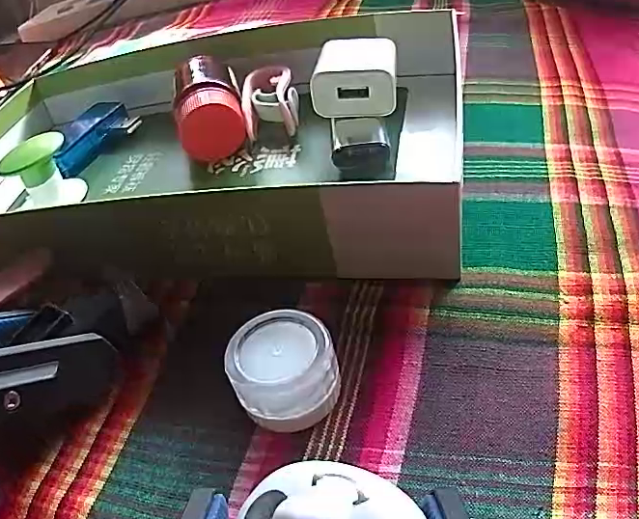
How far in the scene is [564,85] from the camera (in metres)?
0.262

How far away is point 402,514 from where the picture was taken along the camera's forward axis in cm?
10.1

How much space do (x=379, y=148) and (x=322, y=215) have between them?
0.066 metres

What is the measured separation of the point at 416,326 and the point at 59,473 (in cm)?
11.0

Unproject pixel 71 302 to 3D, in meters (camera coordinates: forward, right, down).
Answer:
(0.172, -0.076, 0.011)

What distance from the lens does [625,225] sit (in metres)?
0.182

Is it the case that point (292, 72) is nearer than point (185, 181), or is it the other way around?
point (185, 181)

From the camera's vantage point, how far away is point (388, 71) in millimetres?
224

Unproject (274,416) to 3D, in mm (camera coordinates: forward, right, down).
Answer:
(142, -11, 38)

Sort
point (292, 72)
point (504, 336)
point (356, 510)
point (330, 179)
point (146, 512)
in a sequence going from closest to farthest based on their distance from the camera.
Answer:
point (356, 510), point (146, 512), point (504, 336), point (330, 179), point (292, 72)

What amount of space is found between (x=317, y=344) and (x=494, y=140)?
0.134 meters

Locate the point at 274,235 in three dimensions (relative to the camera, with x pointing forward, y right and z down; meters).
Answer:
(0.177, -0.013, -0.007)

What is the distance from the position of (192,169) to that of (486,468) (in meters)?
0.180

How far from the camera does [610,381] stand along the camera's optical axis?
13.9 cm

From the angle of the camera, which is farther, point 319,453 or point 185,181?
point 185,181

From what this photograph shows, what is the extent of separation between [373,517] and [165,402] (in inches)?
3.24

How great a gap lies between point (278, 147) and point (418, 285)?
10.6cm

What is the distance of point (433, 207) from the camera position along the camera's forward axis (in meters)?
0.160

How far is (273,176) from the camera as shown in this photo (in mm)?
236

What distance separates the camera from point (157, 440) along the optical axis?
153mm

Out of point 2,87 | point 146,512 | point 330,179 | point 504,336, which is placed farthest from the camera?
point 2,87

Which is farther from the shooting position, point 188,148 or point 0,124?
point 0,124

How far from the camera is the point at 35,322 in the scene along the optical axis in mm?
170
